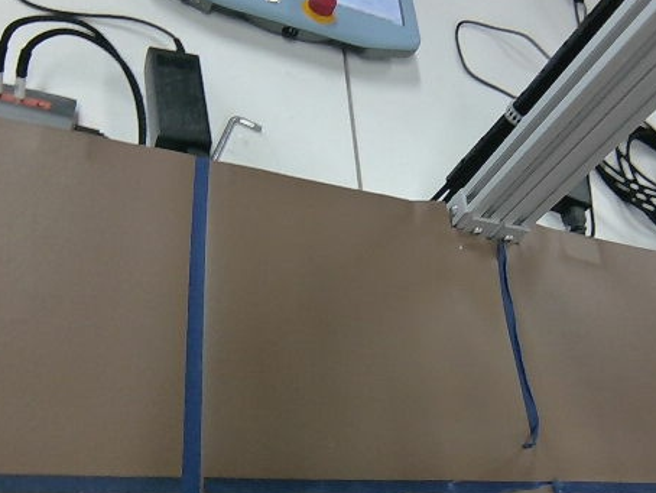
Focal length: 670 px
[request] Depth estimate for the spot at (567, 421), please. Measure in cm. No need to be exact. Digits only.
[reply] 49
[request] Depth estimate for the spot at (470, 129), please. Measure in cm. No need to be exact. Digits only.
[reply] 77
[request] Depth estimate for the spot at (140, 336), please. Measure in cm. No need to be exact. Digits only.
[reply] 41
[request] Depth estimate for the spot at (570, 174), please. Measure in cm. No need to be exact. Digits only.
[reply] 49
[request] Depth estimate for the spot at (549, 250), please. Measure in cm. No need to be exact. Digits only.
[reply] 59
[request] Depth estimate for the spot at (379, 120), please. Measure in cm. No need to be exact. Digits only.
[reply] 72
